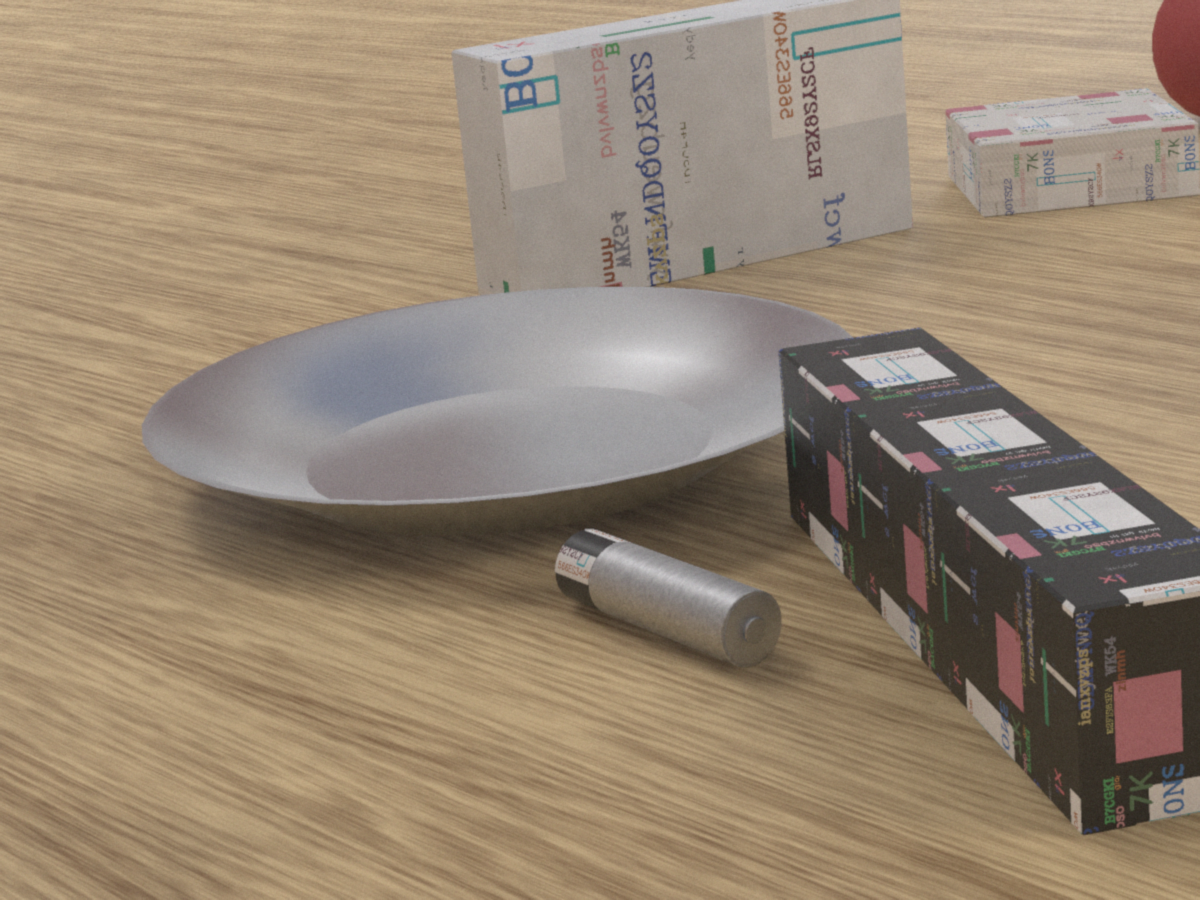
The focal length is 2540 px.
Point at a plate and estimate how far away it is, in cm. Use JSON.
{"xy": [489, 407], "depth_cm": 78.7}
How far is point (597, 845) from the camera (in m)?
0.51
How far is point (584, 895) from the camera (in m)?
0.49
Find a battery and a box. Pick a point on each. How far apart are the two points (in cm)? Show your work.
Battery: pixel (669, 597), depth ≈ 59.3 cm
Box: pixel (1007, 567), depth ≈ 50.9 cm
Difference across the image ≈ 6.6 cm
Depth difference = 59.3 - 50.9 = 8.4 cm
Total distance = sqrt(difference across the image^2 + depth difference^2) = sqrt(6.6^2 + 8.4^2) = 10.7 cm
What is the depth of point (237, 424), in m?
0.76
